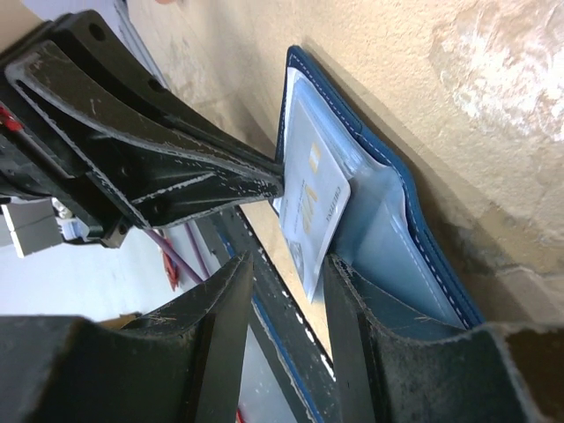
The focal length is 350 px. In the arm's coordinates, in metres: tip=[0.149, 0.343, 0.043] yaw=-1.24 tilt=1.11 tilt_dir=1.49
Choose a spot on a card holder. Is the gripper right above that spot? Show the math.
Card holder: at (382, 237)
Where the gripper would land: (311, 250)
Error right in the image ≈ 0.039 m
Error up in the image ≈ 0.029 m
Image right, in the arm's axes = (cos(yaw), sin(yaw)) = (cos(-1.24), sin(-1.24)) = (0.325, -0.946)
Image up, in the arm's axes = (-sin(yaw), cos(yaw)) = (0.946, 0.325)
Move = error right × image right + error up × image up = 0.039 × (0.325, -0.946) + 0.029 × (0.946, 0.325) = (0.040, -0.027) m
Goal = tip + move = (0.149, 0.343) + (0.040, -0.027) = (0.189, 0.316) m
Length of the move = √(0.040² + (-0.027)²) = 0.048 m
Lined up (within 0.02 m)? 0.048 ≥ 0.02, so no
